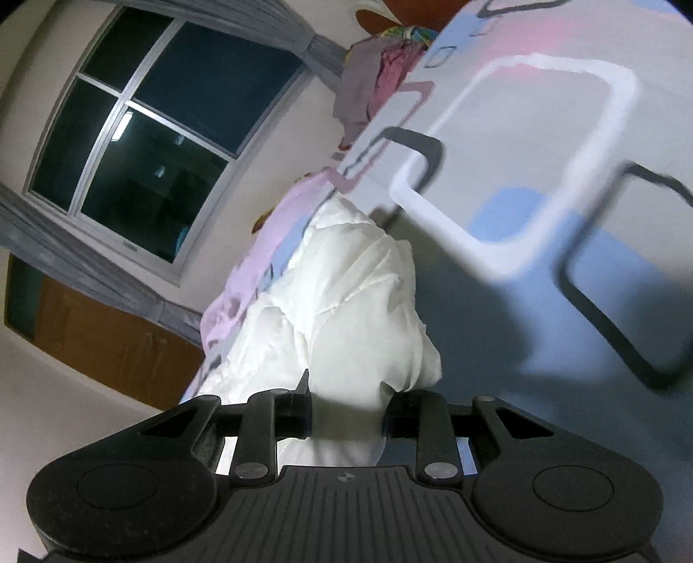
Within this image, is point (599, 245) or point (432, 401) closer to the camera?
point (432, 401)

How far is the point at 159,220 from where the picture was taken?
1.829 m

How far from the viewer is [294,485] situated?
54mm

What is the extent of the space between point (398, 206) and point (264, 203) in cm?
173.3

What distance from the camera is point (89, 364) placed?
6.589ft

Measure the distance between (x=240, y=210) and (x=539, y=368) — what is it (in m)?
2.013

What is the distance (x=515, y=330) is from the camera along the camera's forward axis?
0.185m

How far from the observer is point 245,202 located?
6.236 ft

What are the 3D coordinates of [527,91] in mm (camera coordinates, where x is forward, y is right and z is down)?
(256, 192, -223)

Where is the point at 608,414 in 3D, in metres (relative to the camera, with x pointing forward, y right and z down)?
(0.115, 0.130, 0.057)

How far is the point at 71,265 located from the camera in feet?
5.020

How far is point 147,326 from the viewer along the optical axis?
79.32 inches

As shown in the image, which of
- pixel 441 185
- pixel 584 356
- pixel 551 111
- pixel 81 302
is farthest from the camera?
pixel 81 302

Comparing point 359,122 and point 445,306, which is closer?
point 445,306

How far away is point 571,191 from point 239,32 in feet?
6.533

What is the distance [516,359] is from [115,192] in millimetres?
2304

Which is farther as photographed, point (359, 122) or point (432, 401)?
point (359, 122)

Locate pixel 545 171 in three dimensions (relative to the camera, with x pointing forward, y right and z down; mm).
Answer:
(210, 158, -102)

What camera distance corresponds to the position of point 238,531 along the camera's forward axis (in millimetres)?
41

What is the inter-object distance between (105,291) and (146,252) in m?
0.400

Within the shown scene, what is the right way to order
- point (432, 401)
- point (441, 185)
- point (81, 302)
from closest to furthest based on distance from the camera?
point (432, 401)
point (441, 185)
point (81, 302)

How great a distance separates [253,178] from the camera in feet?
6.061

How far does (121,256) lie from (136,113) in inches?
37.50
